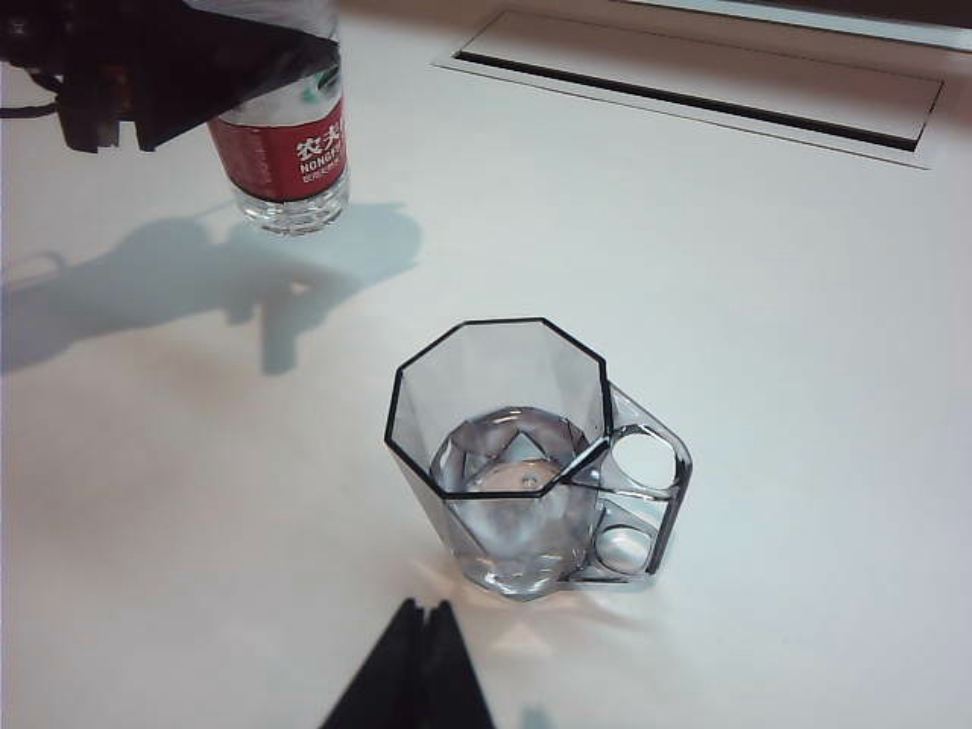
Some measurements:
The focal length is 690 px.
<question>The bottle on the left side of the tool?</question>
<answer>Yes</answer>
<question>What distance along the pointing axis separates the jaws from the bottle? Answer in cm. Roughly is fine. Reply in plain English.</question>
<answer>Around 26 cm to go.</answer>
